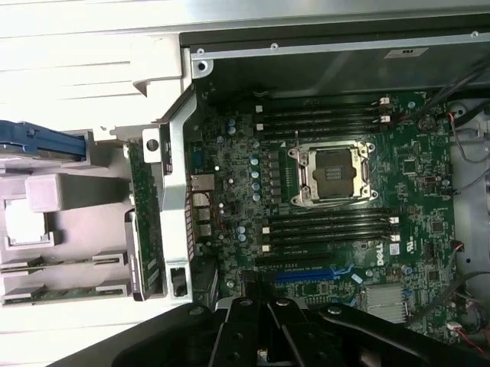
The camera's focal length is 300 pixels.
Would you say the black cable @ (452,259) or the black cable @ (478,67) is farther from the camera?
black cable @ (452,259)
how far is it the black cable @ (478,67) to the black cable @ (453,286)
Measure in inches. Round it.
9
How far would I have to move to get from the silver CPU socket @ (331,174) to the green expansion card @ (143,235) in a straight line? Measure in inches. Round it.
9
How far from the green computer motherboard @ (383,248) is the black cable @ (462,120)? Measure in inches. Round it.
7
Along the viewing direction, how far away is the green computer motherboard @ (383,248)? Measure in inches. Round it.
14
